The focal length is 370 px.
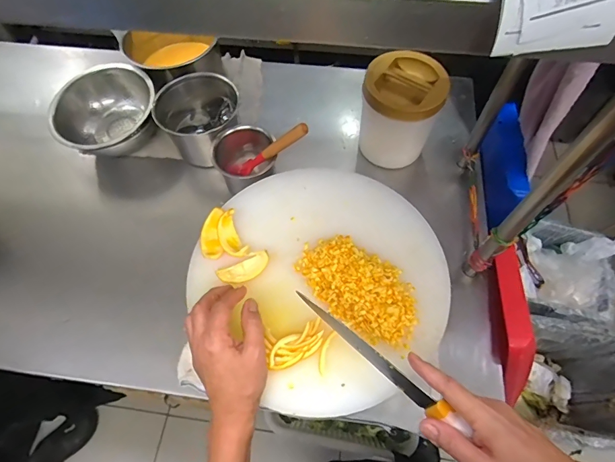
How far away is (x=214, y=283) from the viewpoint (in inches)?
19.78

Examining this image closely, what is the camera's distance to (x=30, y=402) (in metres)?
1.25

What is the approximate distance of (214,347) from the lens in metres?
0.41

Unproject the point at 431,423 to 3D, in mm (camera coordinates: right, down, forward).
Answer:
(132, 204, 397)

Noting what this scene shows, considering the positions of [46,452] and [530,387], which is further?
[46,452]

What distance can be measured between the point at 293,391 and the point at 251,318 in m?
0.10

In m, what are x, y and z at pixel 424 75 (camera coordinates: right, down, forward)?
(0.201, -0.268, 0.643)

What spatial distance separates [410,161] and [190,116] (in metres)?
0.45

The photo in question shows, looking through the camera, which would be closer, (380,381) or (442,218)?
(380,381)

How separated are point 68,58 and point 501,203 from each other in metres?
1.10

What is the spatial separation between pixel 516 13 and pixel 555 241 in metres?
1.10

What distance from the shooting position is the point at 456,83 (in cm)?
90.1

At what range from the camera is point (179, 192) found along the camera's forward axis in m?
0.88

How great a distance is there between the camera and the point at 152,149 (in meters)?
0.77

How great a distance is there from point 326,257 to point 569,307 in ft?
2.64

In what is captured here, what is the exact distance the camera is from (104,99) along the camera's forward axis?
0.78 metres

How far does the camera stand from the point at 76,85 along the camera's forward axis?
27.88 inches

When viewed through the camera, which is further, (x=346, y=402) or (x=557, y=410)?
(x=557, y=410)

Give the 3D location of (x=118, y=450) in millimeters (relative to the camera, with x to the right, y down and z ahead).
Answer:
(-644, 747, 1277)

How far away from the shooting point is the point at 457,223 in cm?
69.7

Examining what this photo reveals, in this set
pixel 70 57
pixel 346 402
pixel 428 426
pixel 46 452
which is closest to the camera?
pixel 428 426

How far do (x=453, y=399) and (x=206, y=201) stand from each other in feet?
2.21

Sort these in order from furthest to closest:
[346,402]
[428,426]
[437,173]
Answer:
[437,173] → [346,402] → [428,426]
